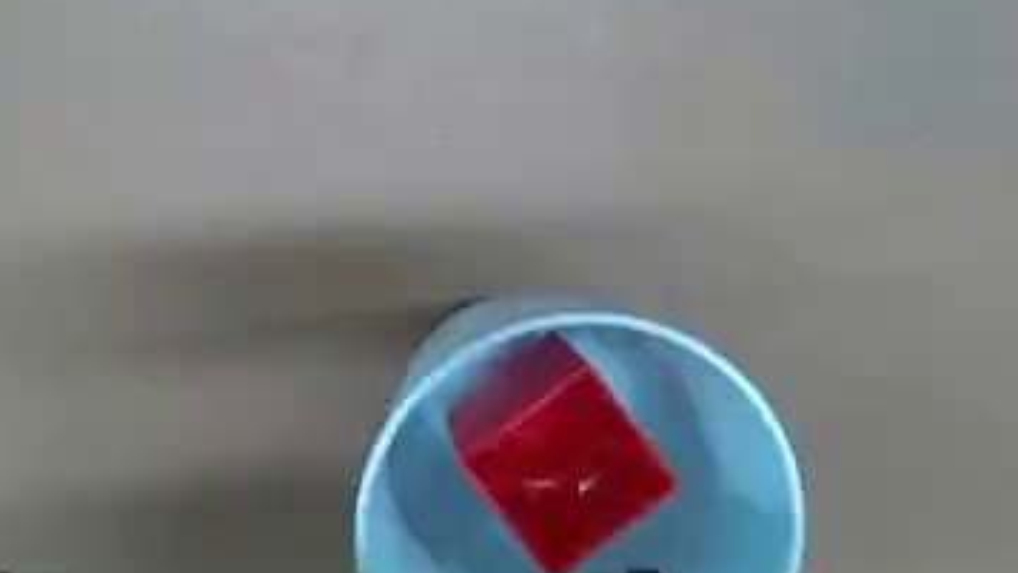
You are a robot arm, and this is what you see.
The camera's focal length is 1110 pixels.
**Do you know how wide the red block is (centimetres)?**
approximately 3cm

